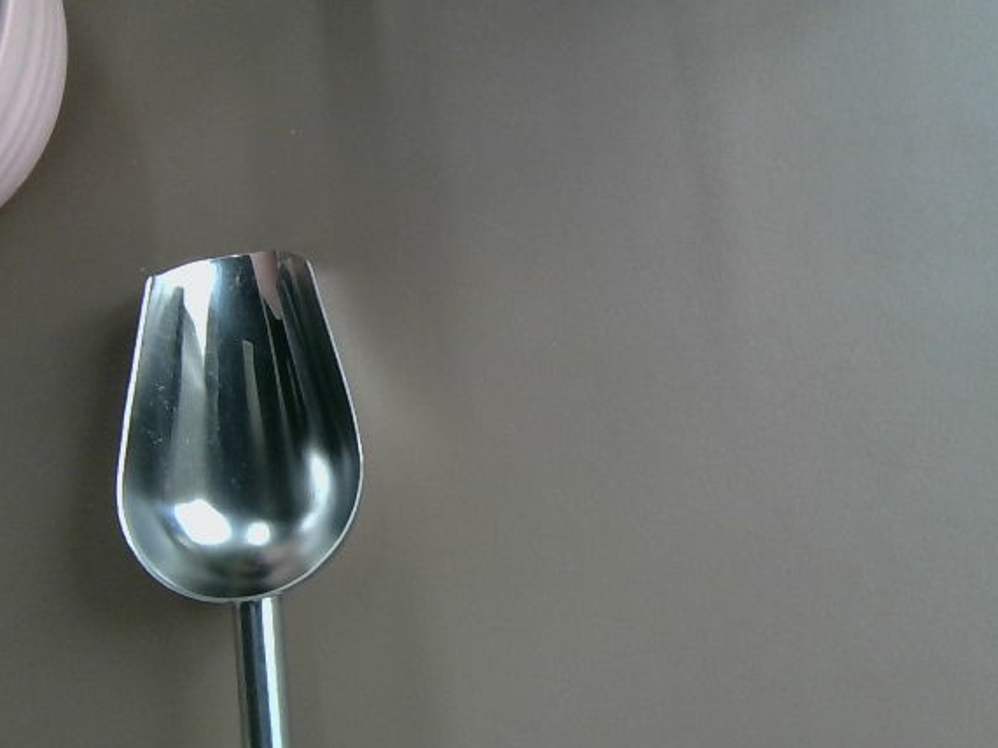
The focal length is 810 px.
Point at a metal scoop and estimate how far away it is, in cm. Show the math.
Position in the image: (240, 444)
Endpoints: (122, 527), (333, 553)
Span in the image = √((333 − 122)² + (553 − 527)²) = 213 px
Actual span ≈ 8.2 cm
Depth = focal length × actual span ÷ span in the image = 810 × 8.2 ÷ 213 = 31.2 cm
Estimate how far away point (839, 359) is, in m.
0.343
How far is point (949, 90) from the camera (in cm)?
34.1
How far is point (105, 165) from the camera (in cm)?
35.2
